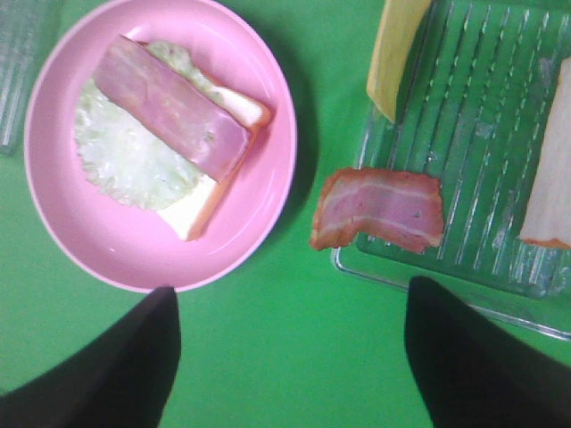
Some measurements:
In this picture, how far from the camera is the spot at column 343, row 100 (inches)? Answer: 12.0 inches
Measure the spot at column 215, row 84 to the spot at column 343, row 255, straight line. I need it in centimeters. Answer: 14.5 centimeters
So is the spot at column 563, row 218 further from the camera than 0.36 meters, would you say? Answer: no
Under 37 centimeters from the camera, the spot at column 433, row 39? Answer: yes
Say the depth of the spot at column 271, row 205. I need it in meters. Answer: 0.300 meters
